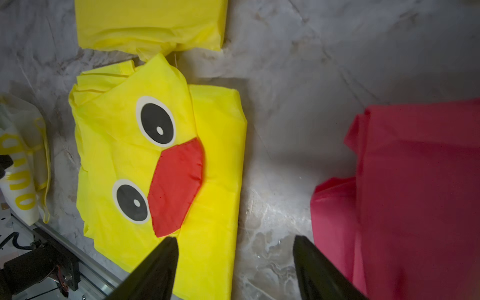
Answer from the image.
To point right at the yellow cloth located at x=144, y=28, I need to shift 3.8 in left and 4.5 in up.
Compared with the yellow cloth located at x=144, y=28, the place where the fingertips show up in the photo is lower.
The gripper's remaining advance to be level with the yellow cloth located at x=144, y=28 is 5.5 in.
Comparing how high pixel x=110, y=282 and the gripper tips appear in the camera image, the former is lower.
